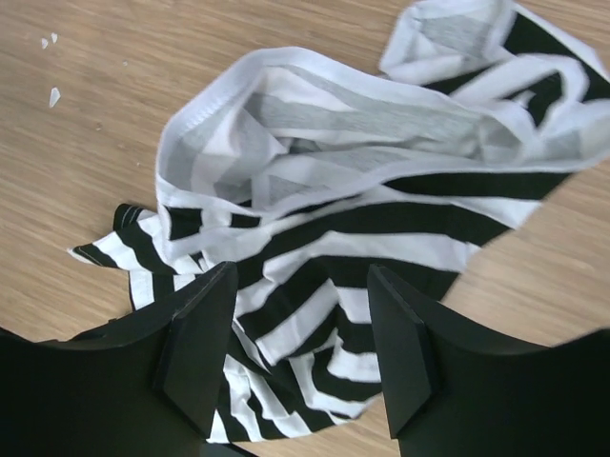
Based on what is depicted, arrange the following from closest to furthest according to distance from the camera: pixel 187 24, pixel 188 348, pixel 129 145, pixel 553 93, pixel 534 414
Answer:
pixel 534 414 → pixel 188 348 → pixel 553 93 → pixel 187 24 → pixel 129 145

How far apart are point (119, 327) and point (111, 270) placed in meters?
0.259

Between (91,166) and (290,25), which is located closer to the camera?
(290,25)

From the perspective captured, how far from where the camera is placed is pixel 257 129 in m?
0.217

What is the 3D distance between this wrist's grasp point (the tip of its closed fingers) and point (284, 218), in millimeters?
91

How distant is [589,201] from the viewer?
22.7cm

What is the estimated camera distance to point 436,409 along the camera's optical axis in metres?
0.072

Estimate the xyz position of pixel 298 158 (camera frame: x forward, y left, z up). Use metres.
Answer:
(0.237, 0.005, 0.044)

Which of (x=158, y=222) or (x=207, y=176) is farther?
(x=158, y=222)

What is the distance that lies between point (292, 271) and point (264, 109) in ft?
0.331

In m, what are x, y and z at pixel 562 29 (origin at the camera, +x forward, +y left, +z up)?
(0.217, -0.151, 0.117)

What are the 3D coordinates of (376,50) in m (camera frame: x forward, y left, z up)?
(0.241, -0.046, 0.115)

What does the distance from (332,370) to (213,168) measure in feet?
0.456

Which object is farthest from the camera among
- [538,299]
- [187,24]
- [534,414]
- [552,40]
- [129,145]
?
[129,145]

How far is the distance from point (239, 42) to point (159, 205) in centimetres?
13.7

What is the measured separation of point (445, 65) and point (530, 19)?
0.059 meters

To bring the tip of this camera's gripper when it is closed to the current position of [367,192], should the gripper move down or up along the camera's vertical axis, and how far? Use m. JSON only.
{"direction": "up", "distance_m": 0.039}

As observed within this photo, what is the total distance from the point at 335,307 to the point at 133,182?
0.609 feet

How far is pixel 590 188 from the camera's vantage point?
0.226m

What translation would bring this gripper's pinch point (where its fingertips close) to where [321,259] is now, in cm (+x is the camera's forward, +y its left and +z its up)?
(7.7, -1.2, -0.1)

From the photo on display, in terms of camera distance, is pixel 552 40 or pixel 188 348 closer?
pixel 188 348

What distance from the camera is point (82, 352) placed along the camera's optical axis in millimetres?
49

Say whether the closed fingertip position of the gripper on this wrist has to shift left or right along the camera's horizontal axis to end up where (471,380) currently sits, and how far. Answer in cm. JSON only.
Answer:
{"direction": "right", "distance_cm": 2.8}

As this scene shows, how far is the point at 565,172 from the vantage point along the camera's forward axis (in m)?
0.213

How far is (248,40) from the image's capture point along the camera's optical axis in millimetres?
258

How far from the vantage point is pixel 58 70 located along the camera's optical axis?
0.962 ft

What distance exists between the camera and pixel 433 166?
21.6cm
